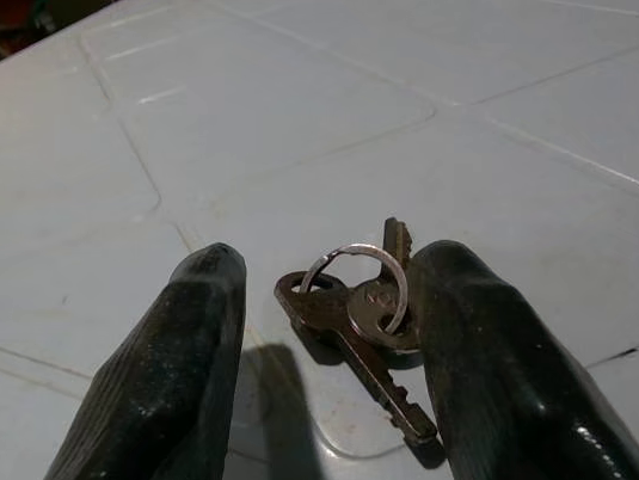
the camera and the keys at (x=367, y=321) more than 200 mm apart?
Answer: no
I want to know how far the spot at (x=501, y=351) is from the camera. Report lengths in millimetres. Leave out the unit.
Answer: 64
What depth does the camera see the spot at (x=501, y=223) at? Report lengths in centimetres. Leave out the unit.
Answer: 14
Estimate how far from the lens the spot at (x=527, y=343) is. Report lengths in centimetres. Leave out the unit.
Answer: 6
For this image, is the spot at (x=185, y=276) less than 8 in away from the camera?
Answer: yes
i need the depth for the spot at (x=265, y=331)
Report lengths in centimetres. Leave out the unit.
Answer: 12
